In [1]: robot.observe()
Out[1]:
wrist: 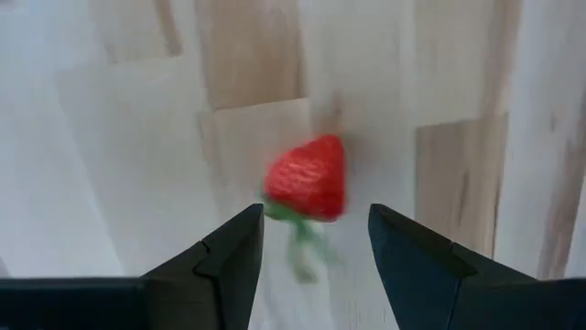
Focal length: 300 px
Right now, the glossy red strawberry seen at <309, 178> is 1.7 centimeters from the gripper tips.
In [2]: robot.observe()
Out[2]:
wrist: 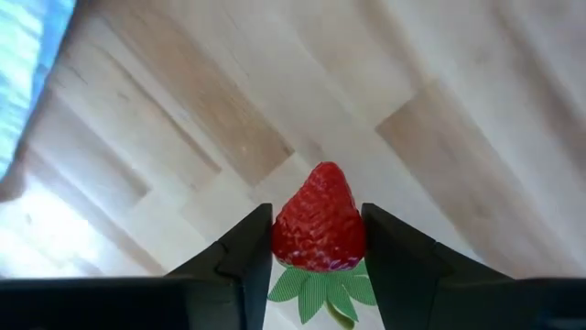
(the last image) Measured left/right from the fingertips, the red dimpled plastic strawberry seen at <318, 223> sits 0.3 centimeters to the left.
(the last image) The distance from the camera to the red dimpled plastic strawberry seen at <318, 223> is 8.9 centimeters.
